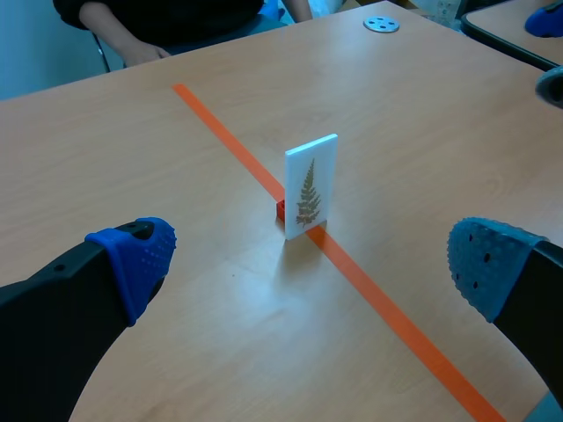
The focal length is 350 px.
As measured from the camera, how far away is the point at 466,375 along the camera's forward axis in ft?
0.956

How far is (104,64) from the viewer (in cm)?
100.5

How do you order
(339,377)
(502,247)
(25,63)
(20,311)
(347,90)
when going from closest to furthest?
(20,311) → (502,247) → (339,377) → (347,90) → (25,63)

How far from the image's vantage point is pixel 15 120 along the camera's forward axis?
484mm

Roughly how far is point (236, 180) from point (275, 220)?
7.8 centimetres

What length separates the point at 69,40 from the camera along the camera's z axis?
36.25 inches

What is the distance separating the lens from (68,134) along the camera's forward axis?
0.470 m

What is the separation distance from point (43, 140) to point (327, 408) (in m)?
0.479

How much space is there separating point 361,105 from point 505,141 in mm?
216

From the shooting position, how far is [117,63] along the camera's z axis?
101.1 cm

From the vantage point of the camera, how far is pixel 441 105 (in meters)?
0.555

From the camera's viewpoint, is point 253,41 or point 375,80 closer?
point 375,80

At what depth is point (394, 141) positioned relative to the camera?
1.603 ft

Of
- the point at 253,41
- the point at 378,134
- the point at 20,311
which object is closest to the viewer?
the point at 20,311

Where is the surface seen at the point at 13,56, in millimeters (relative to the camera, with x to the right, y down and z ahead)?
(-663, -397, 839)

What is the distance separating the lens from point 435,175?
44.9cm

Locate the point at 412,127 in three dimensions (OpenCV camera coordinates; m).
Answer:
(0.190, -0.137, 0.514)

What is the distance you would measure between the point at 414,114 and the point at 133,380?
0.507 m

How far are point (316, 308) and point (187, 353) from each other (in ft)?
0.397

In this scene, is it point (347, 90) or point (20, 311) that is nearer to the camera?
point (20, 311)

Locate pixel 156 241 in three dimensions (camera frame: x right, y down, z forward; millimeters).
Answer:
(-37, 7, 101)

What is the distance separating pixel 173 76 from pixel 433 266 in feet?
1.621
